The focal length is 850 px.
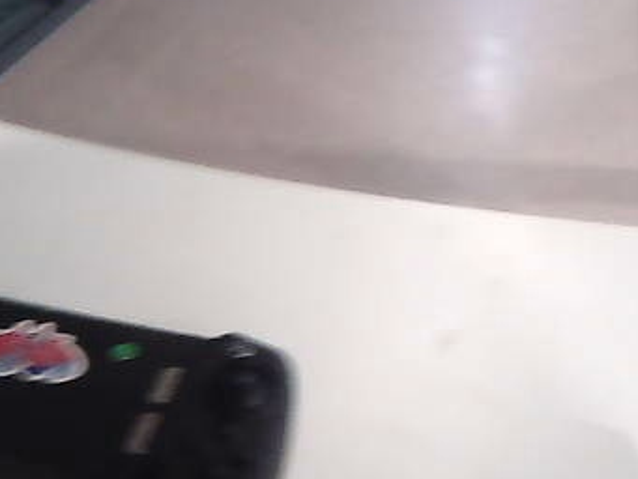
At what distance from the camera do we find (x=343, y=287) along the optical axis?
16.55 inches

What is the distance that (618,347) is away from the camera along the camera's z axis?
0.395 metres

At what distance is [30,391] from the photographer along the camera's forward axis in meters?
0.321

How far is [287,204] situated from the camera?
1.559ft

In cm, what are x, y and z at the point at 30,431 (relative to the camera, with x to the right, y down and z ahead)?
(-10.7, 7.1, 30.8)

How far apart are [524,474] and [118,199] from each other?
26.4 cm

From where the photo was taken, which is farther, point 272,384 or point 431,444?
point 431,444

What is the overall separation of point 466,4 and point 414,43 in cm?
30.6

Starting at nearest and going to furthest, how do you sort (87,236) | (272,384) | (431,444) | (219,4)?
(272,384)
(431,444)
(87,236)
(219,4)

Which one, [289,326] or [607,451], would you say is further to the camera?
[289,326]

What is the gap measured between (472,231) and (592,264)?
0.062 metres

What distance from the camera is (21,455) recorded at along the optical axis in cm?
30.2

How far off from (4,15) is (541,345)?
6.457 ft

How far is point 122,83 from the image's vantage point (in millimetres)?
2052

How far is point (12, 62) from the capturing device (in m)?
2.104

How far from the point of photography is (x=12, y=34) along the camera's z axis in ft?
6.880

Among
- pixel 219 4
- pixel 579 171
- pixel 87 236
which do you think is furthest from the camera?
pixel 219 4

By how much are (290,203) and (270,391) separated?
0.184 meters

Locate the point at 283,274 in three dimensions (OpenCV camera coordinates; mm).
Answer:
(-18, 17, 426)

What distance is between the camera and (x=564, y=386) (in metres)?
0.374

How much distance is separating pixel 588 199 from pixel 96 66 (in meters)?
1.203

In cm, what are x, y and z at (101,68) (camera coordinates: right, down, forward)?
(-53.7, -42.3, 211.0)

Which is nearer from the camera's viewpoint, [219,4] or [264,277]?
[264,277]
